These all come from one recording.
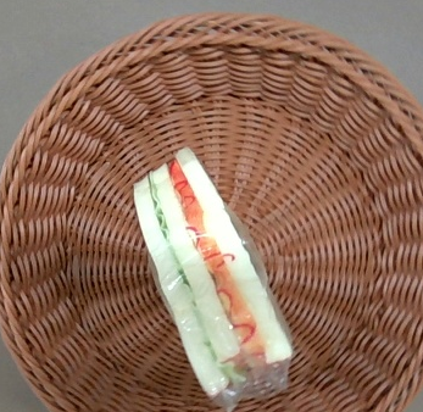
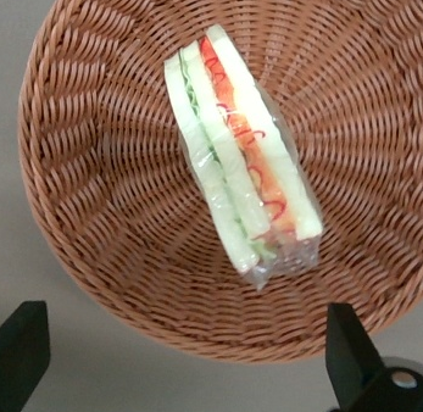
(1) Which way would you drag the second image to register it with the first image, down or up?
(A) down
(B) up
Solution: (A)
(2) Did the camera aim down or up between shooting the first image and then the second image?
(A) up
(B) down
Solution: (B)
